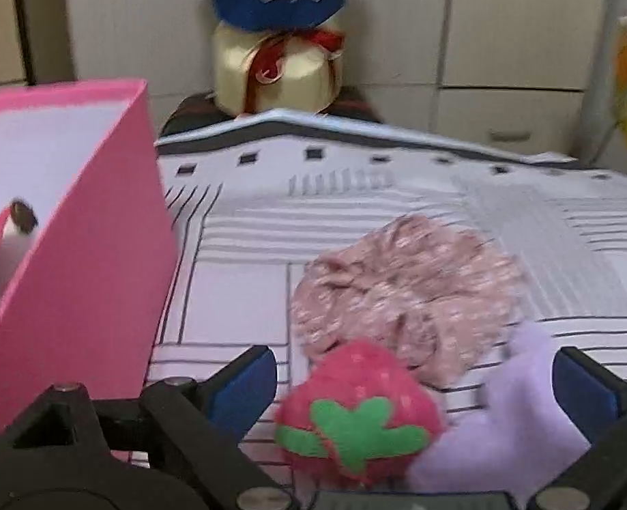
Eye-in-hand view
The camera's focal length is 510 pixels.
[INFO] the lilac plush at (x=507, y=428) distance from viewpoint: 17.8 cm
[INFO] the strawberry plush at (x=361, y=431) distance from viewpoint: 18.2 cm
[INFO] the floral scrunchie at (x=405, y=291) distance from viewpoint: 22.9 cm
[INFO] the striped bed at (x=576, y=223) distance from viewpoint: 32.9 cm
